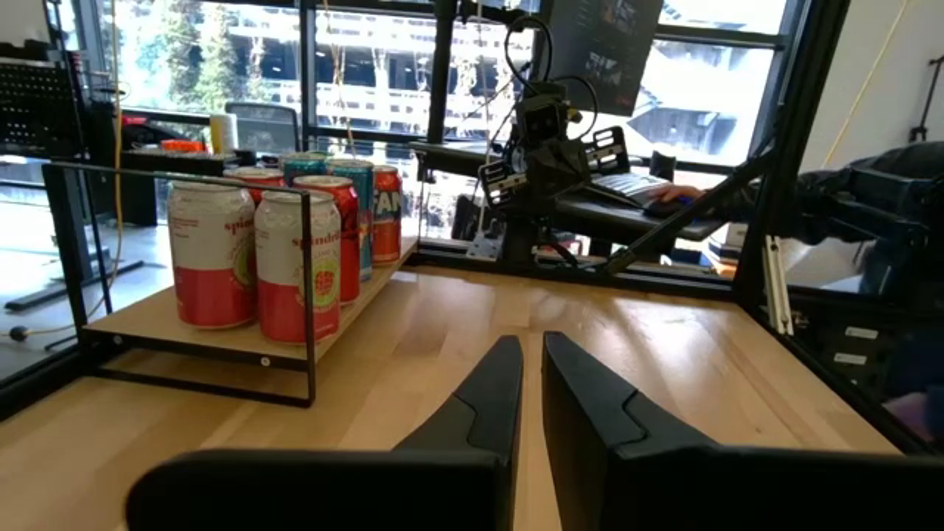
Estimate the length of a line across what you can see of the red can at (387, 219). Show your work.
Real size ≈ 12.1 cm
Opposite edges: (387, 165), (387, 263)
Apparent size = 263 − 165 = 98 px
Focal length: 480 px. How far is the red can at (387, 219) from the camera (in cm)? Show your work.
Distance = focal length × real size / apparent size = 480 × 12.1 / 98 = 59.3 cm
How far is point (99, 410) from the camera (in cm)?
36.4
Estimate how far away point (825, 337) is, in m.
0.726
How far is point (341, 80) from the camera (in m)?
3.216
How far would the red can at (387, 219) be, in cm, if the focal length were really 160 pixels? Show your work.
Distance = focal length × real size / apparent size = 160 × 12.1 / 98 = 19.8 cm
